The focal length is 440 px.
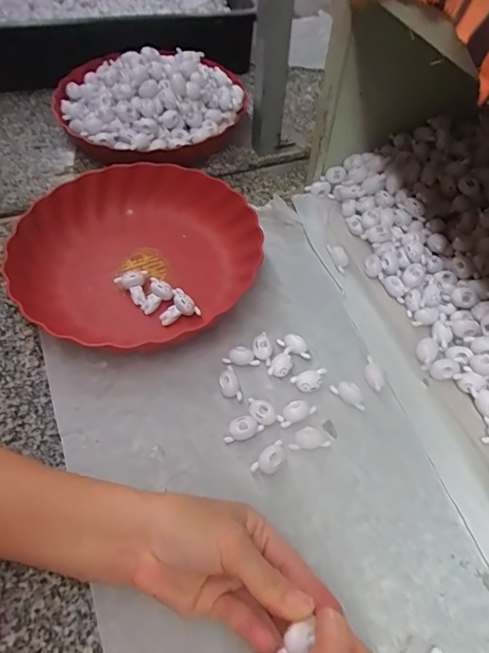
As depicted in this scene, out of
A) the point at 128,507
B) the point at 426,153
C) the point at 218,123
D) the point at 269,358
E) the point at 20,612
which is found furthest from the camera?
the point at 218,123

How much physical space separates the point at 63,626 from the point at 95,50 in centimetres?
77.4

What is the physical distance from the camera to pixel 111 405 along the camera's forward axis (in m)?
0.385

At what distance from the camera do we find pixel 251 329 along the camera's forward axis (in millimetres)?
426

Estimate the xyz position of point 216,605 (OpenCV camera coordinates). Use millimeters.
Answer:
(-17, 170, 265)

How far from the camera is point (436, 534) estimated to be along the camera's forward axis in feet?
1.081

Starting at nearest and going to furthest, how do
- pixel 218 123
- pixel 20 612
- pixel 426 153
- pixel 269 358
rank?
1. pixel 20 612
2. pixel 269 358
3. pixel 426 153
4. pixel 218 123

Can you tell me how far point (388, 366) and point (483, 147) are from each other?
11.76 inches

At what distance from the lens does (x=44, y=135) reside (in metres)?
0.611

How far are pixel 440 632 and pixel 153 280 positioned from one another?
37.1 cm

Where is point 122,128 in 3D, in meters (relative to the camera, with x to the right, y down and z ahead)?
(-0.147, -0.239, 0.526)

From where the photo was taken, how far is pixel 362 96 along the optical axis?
1.497ft

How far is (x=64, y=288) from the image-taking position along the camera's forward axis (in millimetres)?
446

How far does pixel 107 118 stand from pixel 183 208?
0.487 ft

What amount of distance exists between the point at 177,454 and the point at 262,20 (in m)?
0.469

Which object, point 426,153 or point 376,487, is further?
point 426,153

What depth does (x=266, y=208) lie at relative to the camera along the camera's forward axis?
508 mm

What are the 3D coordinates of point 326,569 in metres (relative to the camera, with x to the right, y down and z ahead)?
(0.059, 0.176, 0.317)

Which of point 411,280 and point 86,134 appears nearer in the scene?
point 411,280

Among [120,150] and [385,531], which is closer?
[385,531]

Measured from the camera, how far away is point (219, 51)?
0.660 m

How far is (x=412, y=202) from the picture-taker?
1.514ft

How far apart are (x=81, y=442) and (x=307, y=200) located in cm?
36.2
